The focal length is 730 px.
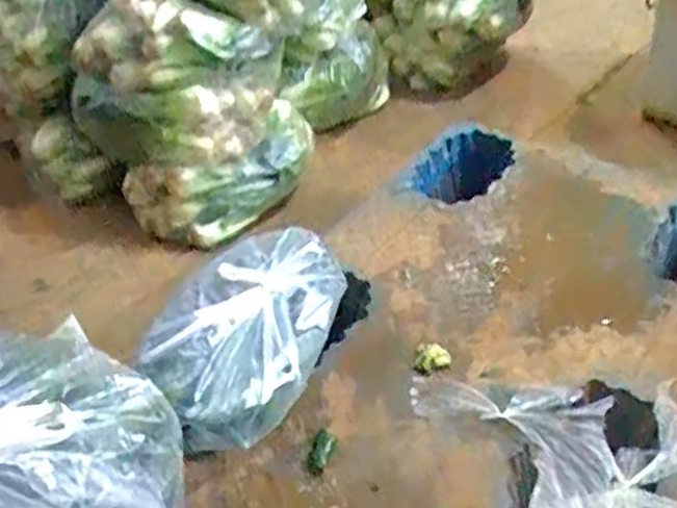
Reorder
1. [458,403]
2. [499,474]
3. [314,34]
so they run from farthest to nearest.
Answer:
[314,34], [458,403], [499,474]

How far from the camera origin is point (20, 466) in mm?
561

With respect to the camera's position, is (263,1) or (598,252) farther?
(263,1)

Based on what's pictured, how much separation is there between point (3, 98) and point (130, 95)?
0.47 metres

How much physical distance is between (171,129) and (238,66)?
16.7cm

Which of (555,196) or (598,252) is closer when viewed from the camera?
(598,252)

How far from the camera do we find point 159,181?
1337mm

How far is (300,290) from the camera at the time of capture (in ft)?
2.95

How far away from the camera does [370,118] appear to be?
1.72 meters

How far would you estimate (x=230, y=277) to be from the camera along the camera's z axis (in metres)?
0.91

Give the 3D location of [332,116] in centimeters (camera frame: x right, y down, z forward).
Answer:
(-1.4, -31.2, 165.0)

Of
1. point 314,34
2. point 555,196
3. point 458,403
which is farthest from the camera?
point 314,34

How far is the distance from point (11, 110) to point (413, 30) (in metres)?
0.97

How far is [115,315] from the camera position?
4.172 feet

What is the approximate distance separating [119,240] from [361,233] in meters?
0.51

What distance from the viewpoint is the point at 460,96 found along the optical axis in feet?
5.88

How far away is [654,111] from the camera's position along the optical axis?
1.62 m

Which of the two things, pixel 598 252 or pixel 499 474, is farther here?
pixel 598 252

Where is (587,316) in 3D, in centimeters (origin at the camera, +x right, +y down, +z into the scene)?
(33.3, 8.4, 97.5)

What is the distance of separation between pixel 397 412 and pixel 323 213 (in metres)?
0.83

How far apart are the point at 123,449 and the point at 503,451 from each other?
41.9 centimetres

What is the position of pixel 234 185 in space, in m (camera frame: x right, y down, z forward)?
(-0.196, -0.128, 1.372)

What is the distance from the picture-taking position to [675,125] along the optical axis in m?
1.61
